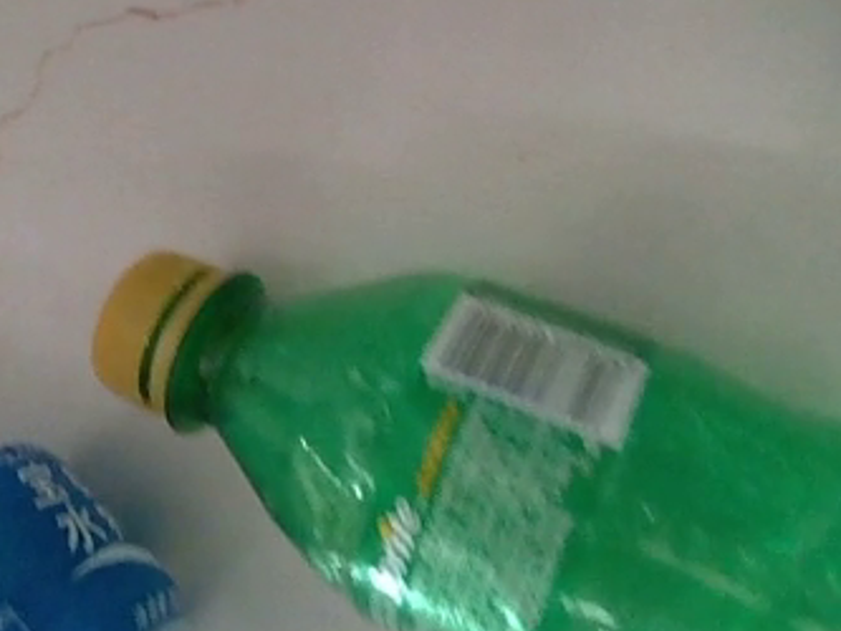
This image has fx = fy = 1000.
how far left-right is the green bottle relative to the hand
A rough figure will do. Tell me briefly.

That's 20 mm to the right.

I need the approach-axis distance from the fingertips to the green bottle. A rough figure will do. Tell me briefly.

39 mm along the approach axis.

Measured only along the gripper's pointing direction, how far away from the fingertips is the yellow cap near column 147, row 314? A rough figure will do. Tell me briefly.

I'd say 83 mm.

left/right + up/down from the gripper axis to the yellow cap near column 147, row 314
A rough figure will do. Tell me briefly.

Move 44 mm to the left and 29 mm down.

